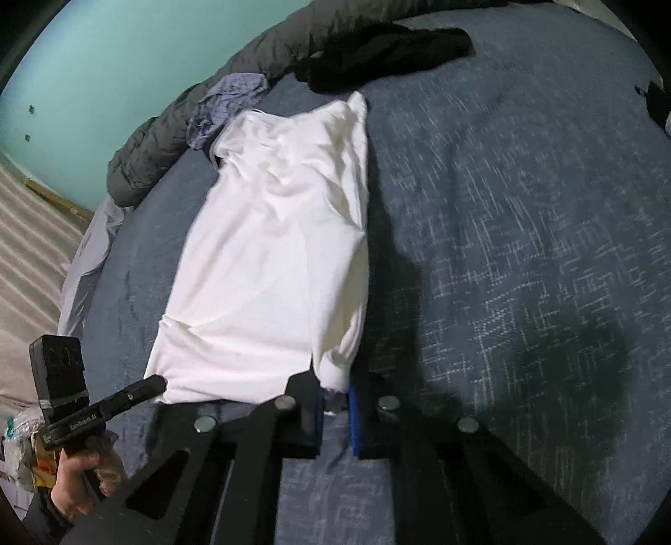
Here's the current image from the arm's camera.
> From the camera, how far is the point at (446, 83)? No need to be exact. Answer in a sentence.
By my estimate, the point at (446, 83) is 22 centimeters from the camera.
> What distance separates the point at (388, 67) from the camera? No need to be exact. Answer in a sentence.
From where the picture was taken, the point at (388, 67) is about 26 centimeters away.
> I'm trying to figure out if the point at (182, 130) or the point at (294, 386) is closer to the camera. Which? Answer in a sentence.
Looking at the point at (182, 130) and the point at (294, 386), the camera sits closer to the point at (294, 386).
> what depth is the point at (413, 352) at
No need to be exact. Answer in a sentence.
The range from the camera to the point at (413, 352) is 14 centimeters.
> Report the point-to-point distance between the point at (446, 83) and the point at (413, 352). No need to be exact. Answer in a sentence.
In the real scene, the point at (446, 83) and the point at (413, 352) are separated by 31 centimeters, point to point.
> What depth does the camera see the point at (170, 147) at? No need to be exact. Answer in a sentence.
From the lens, the point at (170, 147) is about 68 centimeters away.
